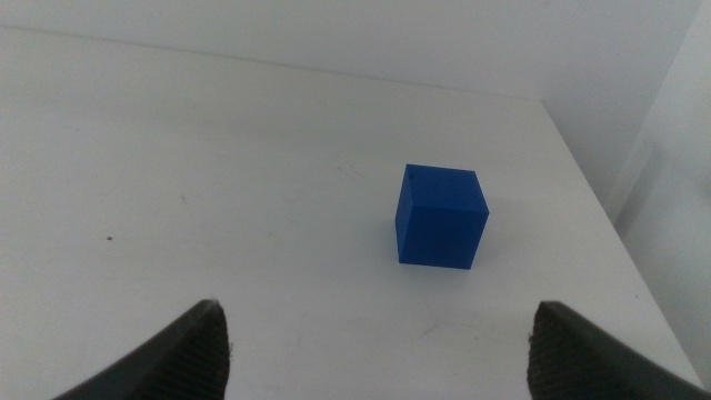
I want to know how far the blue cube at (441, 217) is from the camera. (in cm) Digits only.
33.0
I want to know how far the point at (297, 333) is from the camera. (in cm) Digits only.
29.6
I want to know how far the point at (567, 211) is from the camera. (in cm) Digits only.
43.9
